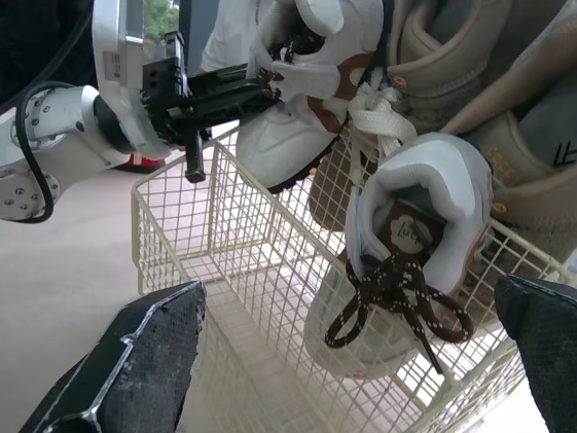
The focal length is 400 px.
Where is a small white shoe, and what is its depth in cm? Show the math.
Pixel: (315, 82)
Opposite edges: (251, 60), (346, 105)
Size in pixels = √((346 − 251)² + (105 − 60)²) = 105 px
Actual size ≈ 6.5 cm
Depth = focal length × actual size / size in pixels = 400 × 6.5 / 105 = 24.8 cm
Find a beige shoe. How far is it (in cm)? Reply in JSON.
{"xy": [447, 51], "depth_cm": 20.2}
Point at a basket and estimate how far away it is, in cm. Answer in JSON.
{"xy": [309, 429], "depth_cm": 29.7}
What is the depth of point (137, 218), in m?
0.304
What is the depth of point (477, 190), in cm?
16.8
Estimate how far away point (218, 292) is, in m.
0.384
